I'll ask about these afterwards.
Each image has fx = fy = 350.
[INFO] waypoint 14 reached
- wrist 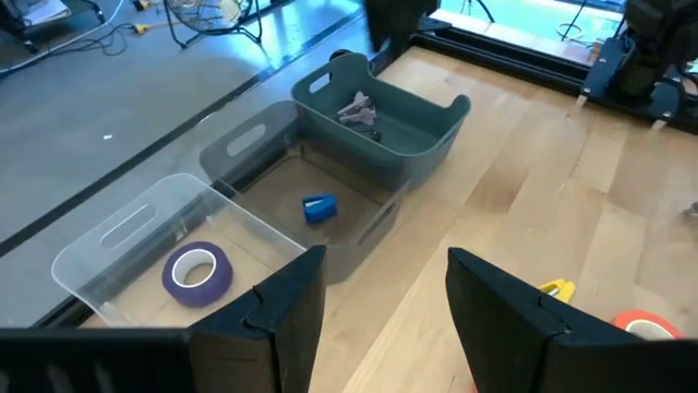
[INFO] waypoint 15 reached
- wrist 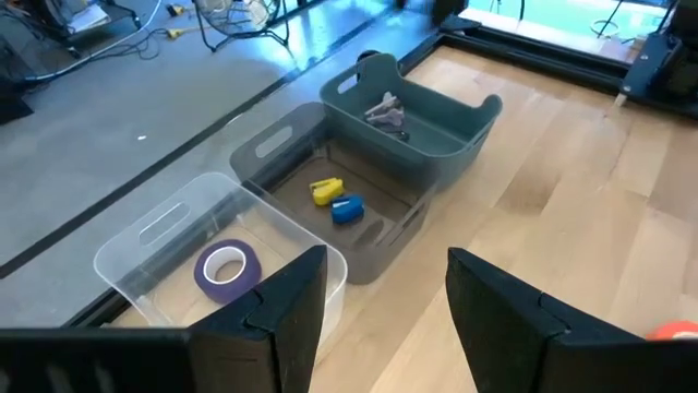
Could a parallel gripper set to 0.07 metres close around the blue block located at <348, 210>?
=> yes
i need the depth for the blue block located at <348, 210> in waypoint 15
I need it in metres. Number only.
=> 0.403
